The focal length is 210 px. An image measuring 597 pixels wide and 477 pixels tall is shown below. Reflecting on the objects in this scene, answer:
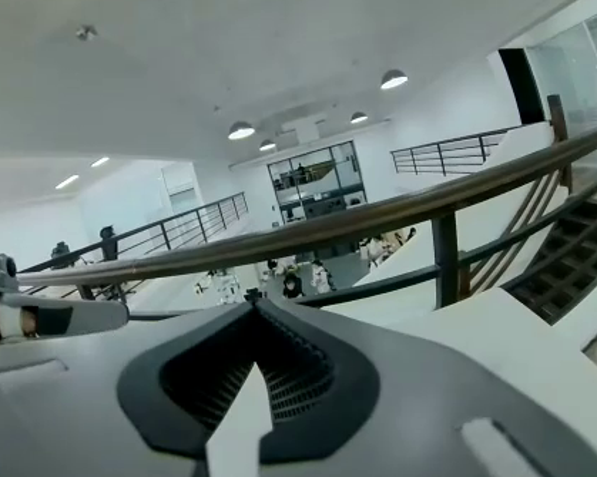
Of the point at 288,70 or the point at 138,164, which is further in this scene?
the point at 138,164

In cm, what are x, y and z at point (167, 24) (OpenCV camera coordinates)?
(-159.8, -269.8, 159.8)

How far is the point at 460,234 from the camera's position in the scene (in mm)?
2039

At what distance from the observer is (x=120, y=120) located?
88.47 inches

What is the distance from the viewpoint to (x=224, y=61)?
2788 mm

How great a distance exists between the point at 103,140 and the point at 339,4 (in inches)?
168.29

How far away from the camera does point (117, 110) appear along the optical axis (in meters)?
2.127

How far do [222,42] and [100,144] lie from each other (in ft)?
8.093

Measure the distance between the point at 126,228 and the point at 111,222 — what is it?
0.558m

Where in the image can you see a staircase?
(574, 264)

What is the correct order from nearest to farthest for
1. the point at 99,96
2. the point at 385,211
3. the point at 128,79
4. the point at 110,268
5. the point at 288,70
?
the point at 385,211 → the point at 110,268 → the point at 99,96 → the point at 128,79 → the point at 288,70

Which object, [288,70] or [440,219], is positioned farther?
[288,70]

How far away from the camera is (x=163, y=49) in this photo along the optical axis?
1942 millimetres

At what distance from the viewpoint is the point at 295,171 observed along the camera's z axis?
708.1 centimetres

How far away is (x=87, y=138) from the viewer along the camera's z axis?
1849mm

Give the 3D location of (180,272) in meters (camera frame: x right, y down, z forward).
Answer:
(-0.357, 0.116, 0.609)

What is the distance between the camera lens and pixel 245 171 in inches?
275.33

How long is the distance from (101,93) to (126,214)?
3.852m
